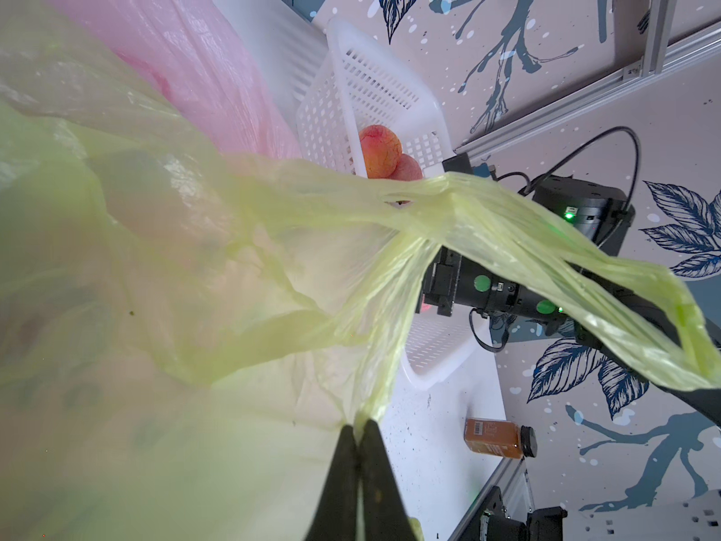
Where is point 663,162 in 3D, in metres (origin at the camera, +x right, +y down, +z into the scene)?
(0.630, -0.212, 0.638)

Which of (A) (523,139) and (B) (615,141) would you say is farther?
(A) (523,139)

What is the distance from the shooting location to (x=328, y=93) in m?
0.315

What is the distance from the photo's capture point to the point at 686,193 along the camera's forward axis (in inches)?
24.23

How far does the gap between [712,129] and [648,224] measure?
0.617 feet

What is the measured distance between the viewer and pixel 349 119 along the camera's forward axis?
11.47 inches

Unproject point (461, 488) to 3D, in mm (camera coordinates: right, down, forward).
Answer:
(166, 335, 509)

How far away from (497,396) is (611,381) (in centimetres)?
23.9

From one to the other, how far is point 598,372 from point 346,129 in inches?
29.90

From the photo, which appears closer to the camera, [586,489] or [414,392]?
[414,392]

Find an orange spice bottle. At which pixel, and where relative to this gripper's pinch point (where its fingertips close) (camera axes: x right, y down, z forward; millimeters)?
[498, 438], offset (232, 213, 420)

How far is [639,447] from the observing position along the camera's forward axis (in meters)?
0.647

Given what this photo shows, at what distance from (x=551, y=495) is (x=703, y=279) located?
54.7cm

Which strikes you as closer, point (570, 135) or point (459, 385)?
point (459, 385)

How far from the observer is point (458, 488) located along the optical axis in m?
0.499

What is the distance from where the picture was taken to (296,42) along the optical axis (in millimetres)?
404

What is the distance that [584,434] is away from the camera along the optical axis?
0.705 metres

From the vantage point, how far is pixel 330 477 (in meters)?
0.074
